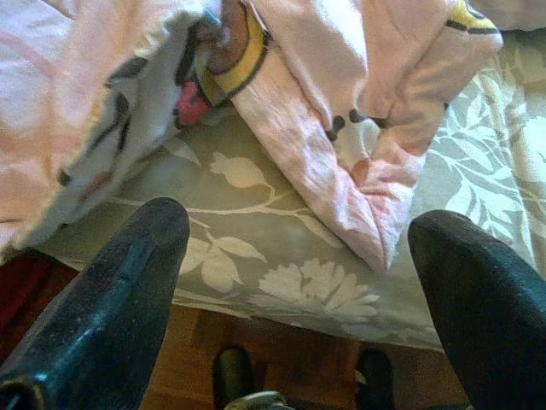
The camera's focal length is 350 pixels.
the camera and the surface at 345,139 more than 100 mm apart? Yes
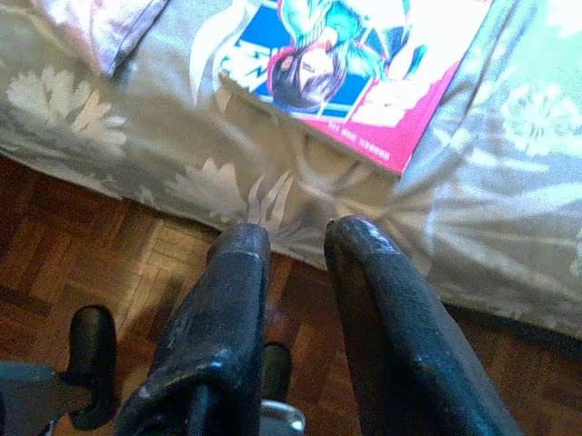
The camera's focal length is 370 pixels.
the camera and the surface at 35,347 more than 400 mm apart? Yes
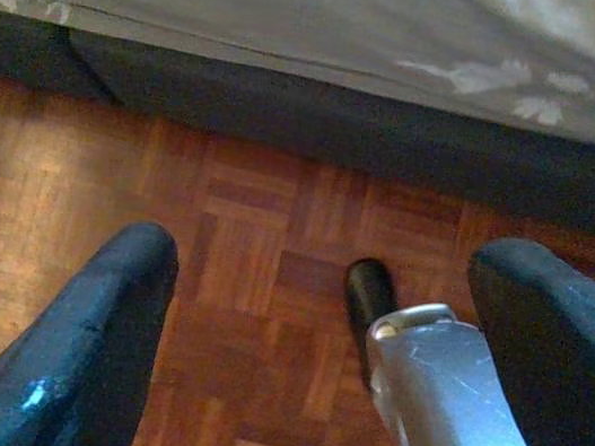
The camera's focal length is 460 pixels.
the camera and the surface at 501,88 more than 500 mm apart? No
